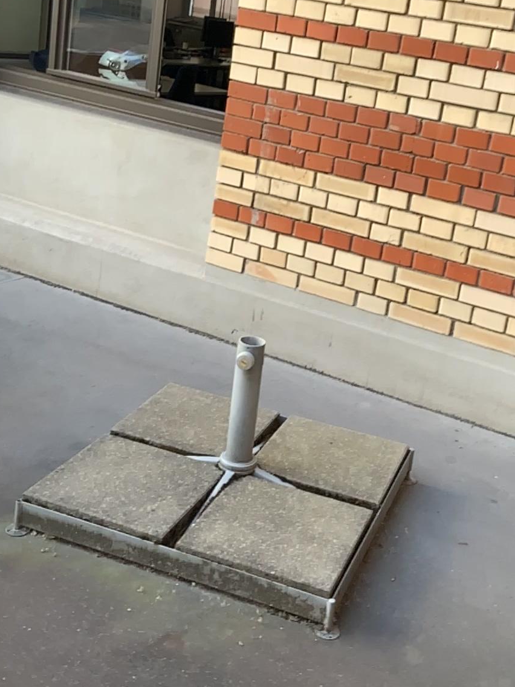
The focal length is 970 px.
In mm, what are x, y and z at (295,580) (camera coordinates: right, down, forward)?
(93, 566, 2383)

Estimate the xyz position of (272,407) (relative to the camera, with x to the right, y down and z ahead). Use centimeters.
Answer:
(6, 23, 355)

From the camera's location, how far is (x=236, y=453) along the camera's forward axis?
2.82 metres

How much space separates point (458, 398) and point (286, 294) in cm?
80

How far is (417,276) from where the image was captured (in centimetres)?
358

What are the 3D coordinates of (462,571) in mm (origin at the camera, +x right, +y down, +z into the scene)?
(556, 613, 2644)

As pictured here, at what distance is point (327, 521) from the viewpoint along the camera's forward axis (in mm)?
2599

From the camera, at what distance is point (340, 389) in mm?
3709

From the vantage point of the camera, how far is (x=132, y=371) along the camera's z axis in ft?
11.9

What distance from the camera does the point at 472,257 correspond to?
3.45m

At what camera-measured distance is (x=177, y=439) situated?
2.89 meters

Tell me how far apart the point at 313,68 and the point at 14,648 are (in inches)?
91.8

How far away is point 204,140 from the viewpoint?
160 inches

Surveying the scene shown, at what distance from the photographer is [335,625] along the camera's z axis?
237cm

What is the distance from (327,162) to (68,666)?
2.15 meters

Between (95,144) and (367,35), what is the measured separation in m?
1.49
